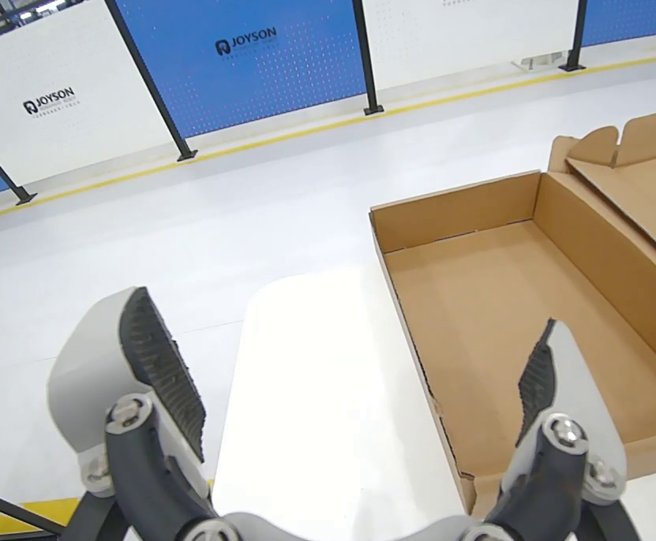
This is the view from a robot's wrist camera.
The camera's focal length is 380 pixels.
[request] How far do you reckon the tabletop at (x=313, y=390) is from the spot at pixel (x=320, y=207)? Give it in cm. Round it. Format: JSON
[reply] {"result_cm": 169}
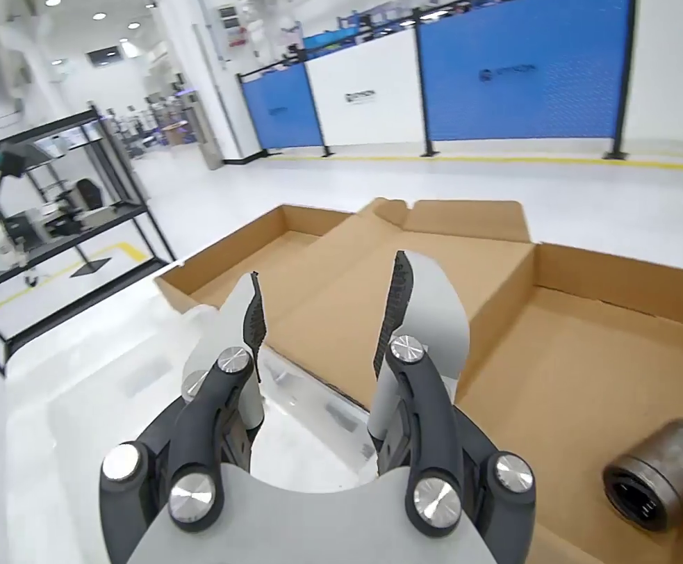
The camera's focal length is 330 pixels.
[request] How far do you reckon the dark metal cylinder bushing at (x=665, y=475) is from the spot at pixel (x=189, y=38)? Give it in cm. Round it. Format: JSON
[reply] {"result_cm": 497}
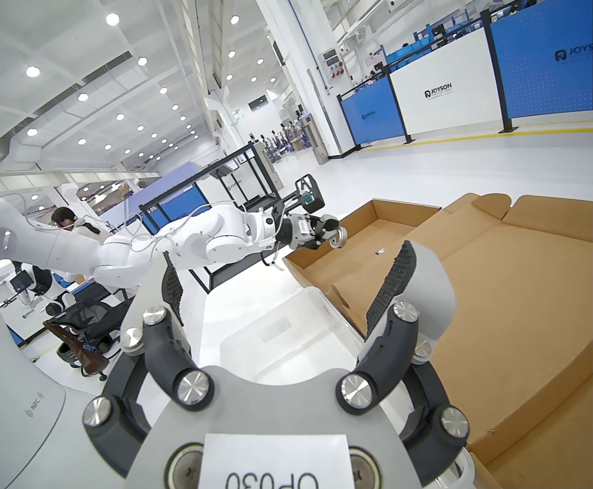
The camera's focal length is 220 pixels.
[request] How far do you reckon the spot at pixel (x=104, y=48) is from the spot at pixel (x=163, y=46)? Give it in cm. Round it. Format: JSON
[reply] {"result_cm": 99}
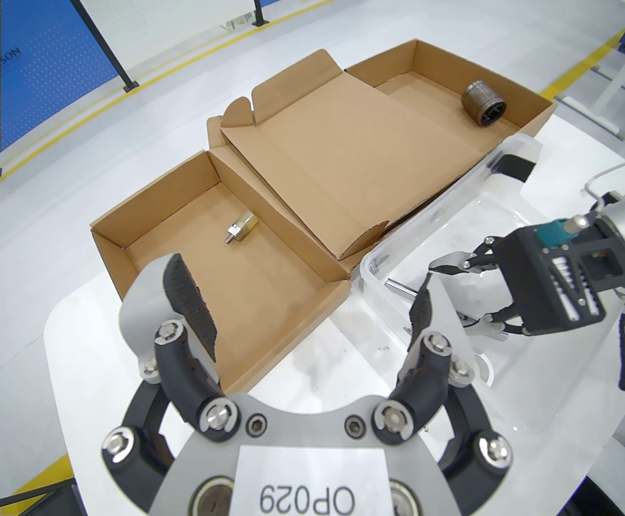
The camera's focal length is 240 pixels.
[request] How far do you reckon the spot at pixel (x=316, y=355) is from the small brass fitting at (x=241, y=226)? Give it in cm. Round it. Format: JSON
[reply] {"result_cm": 21}
